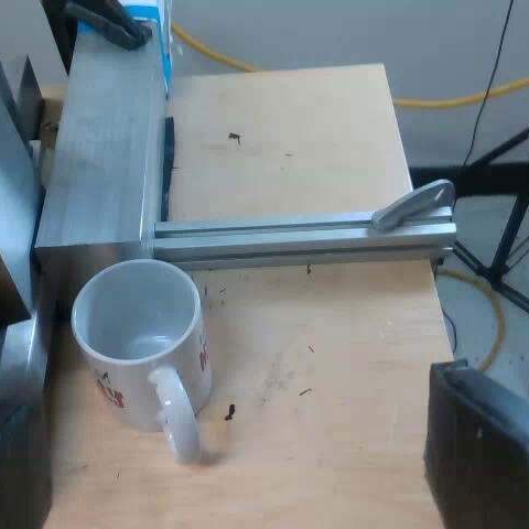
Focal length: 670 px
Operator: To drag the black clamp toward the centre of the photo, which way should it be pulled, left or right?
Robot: Right.
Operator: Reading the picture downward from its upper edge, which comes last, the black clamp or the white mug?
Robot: The white mug.
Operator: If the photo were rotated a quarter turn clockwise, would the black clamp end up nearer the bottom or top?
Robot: Top.
